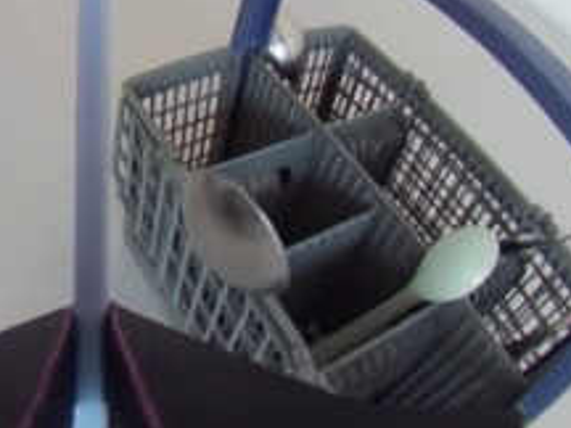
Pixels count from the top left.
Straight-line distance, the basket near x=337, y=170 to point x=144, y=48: 272 millimeters.
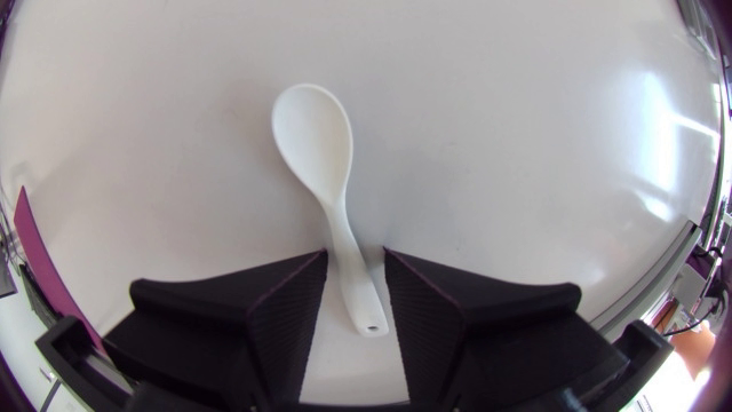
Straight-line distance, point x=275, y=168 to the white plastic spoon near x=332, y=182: 24 millimeters.
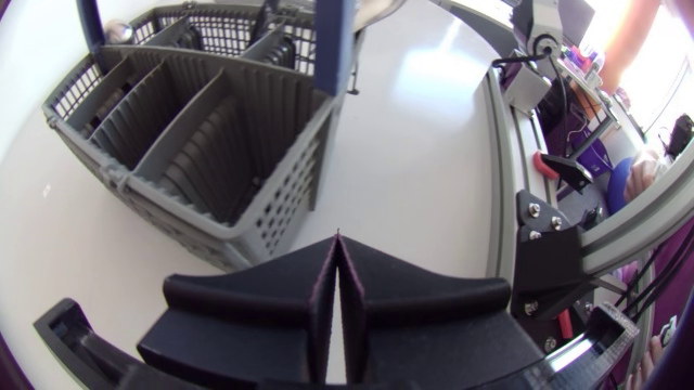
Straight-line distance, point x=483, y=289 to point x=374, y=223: 162 millimeters.
